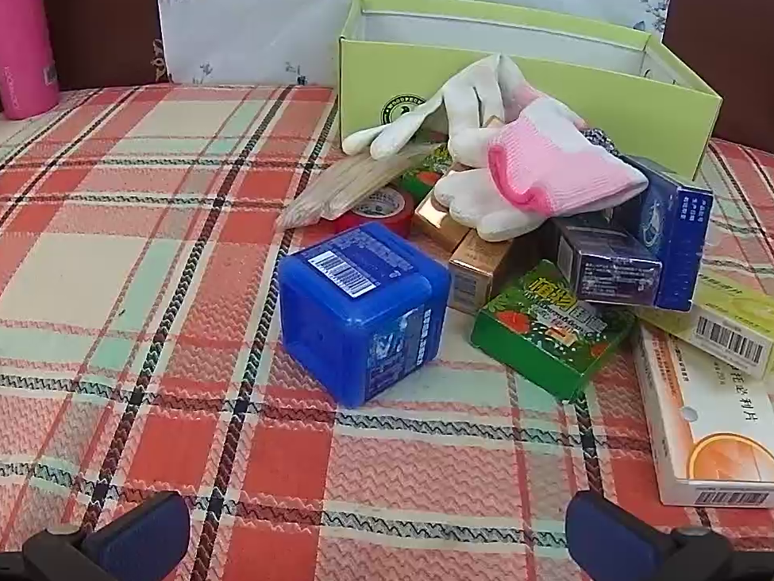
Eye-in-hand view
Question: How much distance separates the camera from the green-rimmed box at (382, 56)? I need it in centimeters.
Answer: 35.3 cm.

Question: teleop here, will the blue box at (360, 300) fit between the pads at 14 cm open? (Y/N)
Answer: Y.

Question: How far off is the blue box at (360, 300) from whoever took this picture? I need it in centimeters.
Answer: 22.9 cm.

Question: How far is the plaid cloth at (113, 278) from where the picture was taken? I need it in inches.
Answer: 12.2 in.

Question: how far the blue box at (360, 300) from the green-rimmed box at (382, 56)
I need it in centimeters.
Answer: 21.4 cm.

